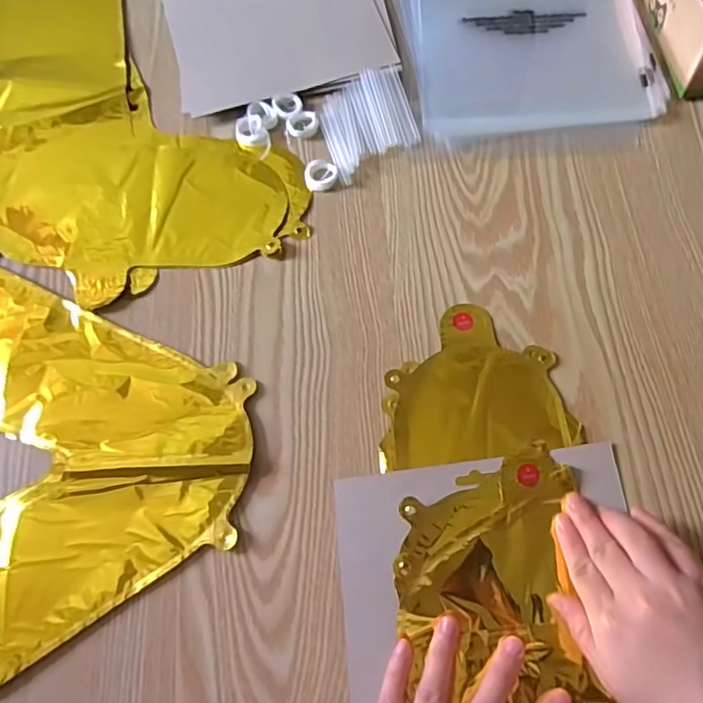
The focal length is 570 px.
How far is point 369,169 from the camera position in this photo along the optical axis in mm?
495

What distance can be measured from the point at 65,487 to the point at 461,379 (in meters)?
0.285

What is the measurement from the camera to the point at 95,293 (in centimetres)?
48.4

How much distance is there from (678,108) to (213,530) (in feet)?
1.689

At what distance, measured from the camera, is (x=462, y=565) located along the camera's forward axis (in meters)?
0.356

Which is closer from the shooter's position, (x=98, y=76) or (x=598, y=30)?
(x=598, y=30)

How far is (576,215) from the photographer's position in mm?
450

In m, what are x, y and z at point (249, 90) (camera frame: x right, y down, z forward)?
(-0.087, -0.237, 0.541)

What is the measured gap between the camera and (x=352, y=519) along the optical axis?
1.259 feet

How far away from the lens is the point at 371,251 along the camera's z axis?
465 mm

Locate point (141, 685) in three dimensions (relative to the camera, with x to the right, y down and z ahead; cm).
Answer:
(-12.6, 20.7, 36.7)

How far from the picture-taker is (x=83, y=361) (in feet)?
1.511

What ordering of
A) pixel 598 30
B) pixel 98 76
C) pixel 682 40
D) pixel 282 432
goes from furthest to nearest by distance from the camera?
pixel 98 76
pixel 598 30
pixel 682 40
pixel 282 432

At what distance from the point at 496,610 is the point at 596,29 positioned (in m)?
0.515

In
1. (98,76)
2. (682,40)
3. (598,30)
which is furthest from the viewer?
(98,76)

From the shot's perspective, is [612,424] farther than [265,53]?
No

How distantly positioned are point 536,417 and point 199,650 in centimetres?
26.6

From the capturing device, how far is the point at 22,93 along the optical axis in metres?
0.583

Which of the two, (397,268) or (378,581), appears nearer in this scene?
(378,581)

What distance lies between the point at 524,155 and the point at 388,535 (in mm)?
335

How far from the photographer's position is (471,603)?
1.150ft

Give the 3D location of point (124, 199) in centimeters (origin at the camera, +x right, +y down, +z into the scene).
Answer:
(-18.8, -12.8, 51.9)

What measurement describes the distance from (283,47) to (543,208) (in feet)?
0.959
